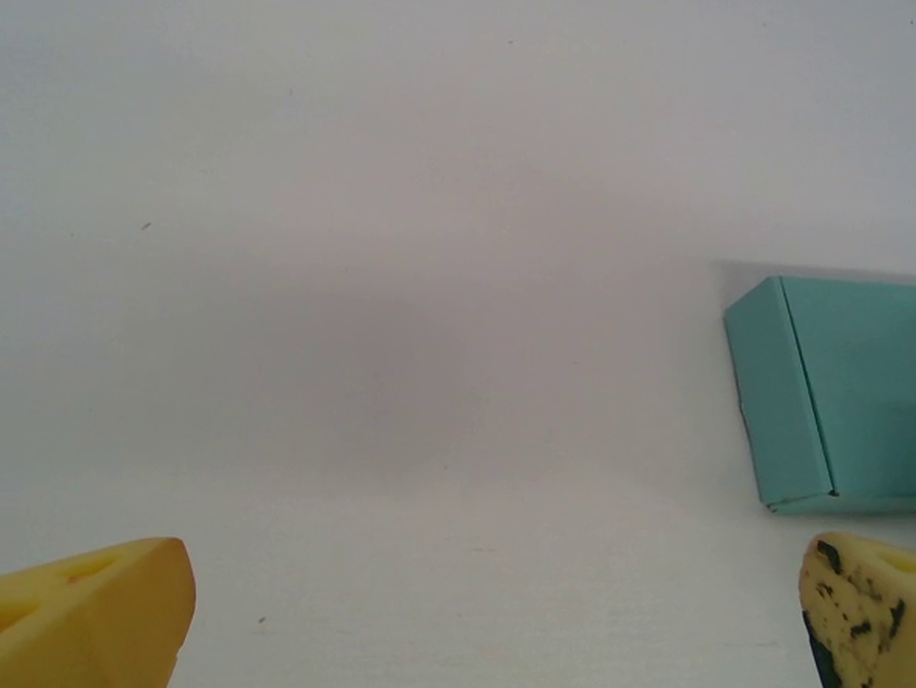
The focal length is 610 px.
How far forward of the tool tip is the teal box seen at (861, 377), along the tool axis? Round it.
About 16 centimeters.

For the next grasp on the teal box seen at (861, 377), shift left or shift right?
Hmm, right.

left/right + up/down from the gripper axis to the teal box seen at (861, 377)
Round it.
Move 16 centimeters to the right and 6 centimeters down.

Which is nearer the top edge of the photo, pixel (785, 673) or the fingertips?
The fingertips are closer to the top edge than pixel (785, 673).

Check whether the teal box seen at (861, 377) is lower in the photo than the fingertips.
No.

